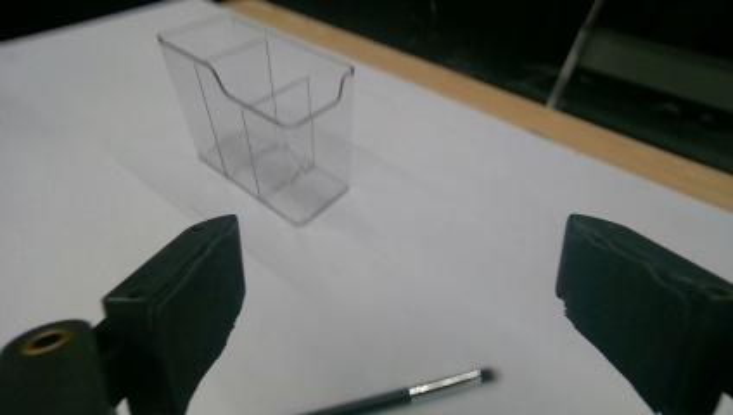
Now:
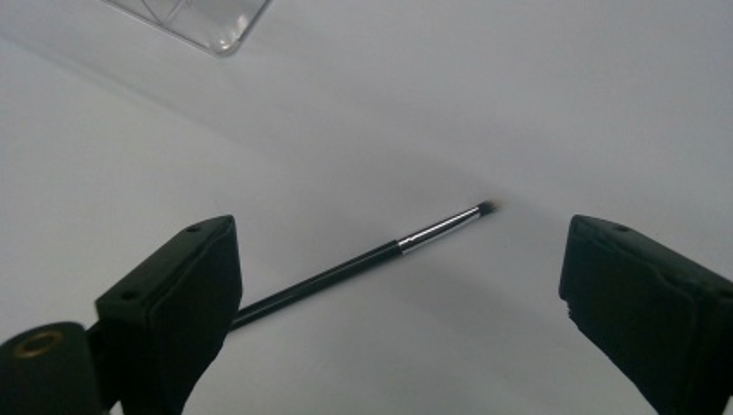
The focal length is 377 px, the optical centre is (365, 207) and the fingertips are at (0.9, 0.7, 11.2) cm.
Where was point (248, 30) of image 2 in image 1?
[319, 212]
